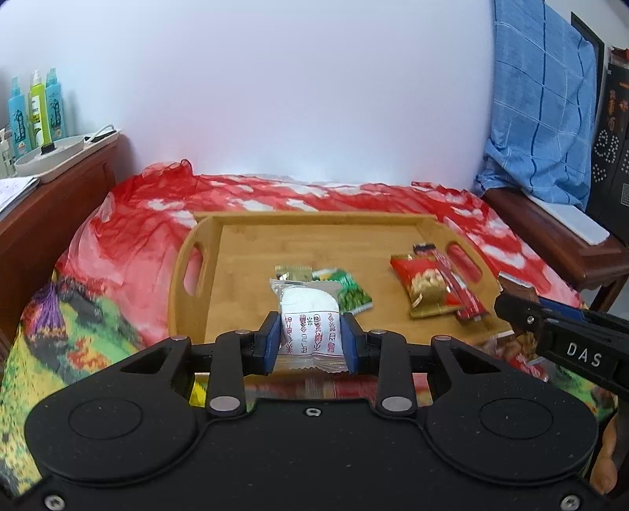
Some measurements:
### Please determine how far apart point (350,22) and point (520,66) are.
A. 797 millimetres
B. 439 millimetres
B

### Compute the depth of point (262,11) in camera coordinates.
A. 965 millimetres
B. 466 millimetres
B

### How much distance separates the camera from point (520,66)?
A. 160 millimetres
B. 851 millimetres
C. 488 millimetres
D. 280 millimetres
C

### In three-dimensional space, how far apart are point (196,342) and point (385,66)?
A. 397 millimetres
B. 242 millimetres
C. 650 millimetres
C

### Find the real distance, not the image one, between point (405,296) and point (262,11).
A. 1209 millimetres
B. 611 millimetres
B

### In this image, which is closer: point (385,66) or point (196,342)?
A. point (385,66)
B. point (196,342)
B

